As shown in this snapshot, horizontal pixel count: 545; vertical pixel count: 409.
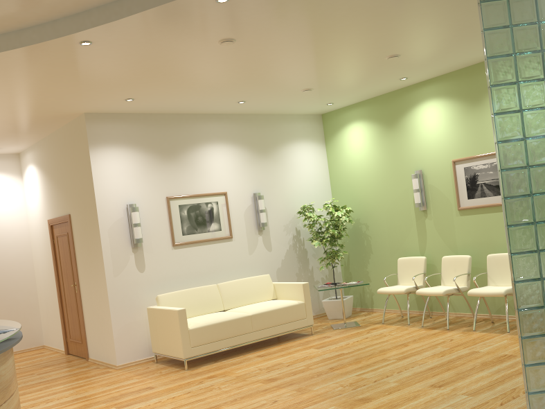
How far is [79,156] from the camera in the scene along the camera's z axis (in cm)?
830

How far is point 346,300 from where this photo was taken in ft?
31.2

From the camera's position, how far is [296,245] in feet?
32.4

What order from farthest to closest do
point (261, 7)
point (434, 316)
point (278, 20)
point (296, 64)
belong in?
1. point (434, 316)
2. point (296, 64)
3. point (278, 20)
4. point (261, 7)

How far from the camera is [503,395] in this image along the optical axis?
16.2 ft

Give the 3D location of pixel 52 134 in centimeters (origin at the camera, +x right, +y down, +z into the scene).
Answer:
(-321, -103, 909)

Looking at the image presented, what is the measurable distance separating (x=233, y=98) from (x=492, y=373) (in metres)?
4.78

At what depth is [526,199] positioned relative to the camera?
4321 mm

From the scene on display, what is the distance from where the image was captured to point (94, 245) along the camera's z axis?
8.18 m

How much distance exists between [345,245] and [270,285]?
1837 millimetres

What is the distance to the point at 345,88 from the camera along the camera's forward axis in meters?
8.55

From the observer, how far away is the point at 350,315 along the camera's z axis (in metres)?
9.69

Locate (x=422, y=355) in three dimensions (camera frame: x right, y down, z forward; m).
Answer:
(1.62, 1.64, 6.58)

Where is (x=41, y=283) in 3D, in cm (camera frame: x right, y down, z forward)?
(-387, 133, 1029)

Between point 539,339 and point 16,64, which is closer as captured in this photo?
point 539,339

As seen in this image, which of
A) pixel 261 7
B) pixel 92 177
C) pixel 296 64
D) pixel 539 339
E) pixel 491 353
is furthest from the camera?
pixel 92 177

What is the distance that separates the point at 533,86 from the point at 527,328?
1.71m

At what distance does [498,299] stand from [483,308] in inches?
11.4

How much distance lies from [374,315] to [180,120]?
13.7ft

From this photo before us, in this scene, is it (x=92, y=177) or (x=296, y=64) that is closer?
(x=296, y=64)

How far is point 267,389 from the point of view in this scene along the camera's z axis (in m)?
6.02

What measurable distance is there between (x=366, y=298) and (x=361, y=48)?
4.70 metres

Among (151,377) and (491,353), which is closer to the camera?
(491,353)
